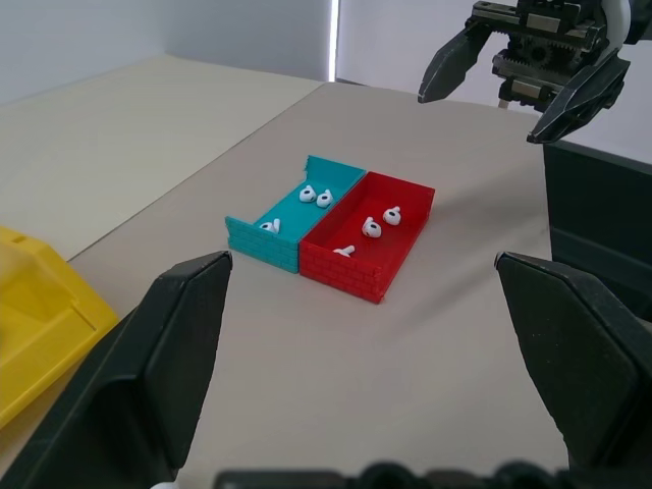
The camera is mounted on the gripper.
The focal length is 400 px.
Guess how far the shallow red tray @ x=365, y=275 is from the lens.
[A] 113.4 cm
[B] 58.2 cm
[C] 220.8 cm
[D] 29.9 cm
D

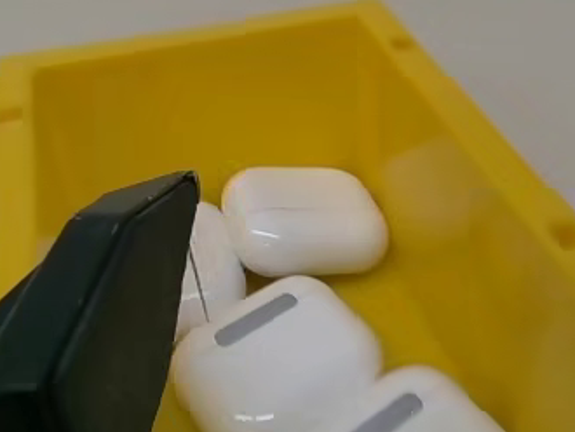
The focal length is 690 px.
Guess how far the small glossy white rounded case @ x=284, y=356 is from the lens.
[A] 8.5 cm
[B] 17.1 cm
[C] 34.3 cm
B

